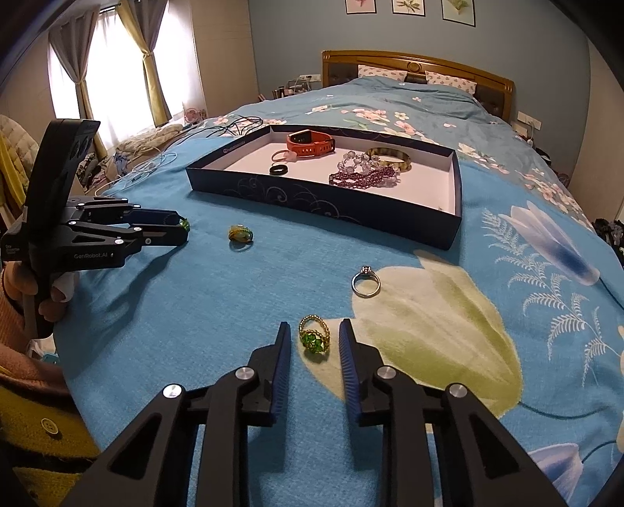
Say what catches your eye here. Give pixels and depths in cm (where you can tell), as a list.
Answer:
- green stone (315, 338): 12.0 cm
- silver ring (366, 281)

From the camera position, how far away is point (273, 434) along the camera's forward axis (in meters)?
0.093

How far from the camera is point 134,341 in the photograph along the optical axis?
0.417ft

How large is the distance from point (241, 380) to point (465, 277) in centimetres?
15.5

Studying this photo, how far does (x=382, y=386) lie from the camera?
72 millimetres

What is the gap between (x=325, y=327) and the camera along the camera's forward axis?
0.431ft

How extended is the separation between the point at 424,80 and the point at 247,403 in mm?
2259

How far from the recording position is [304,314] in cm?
13.9

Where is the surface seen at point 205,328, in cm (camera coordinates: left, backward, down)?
(6.6, -13.5, 3.6)

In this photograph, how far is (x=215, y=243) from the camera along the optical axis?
19.0cm

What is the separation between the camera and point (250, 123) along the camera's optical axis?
35.16 inches

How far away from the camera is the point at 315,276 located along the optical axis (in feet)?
0.518

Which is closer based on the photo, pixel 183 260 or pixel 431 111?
pixel 183 260

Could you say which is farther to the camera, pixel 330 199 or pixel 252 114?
pixel 252 114

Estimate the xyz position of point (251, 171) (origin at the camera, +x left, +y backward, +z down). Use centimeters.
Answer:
(7.9, -28.1, -12.6)

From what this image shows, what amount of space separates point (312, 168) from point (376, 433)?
269 millimetres

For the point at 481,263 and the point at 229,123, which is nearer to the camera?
the point at 481,263

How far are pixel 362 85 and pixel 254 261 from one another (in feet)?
6.429
